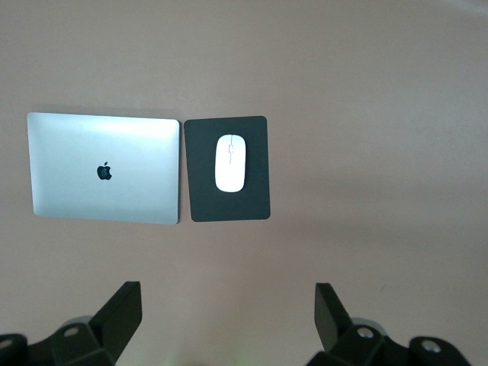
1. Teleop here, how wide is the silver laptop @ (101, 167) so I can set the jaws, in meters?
0.209 meters
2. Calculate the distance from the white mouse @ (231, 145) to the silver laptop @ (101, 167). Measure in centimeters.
26.6 centimeters
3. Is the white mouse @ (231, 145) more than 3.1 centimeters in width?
Yes
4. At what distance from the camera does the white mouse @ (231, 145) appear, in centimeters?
57.0 centimeters
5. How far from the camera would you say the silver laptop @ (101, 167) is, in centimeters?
58.9 centimeters
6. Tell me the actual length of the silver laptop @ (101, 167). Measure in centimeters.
30.4 centimeters
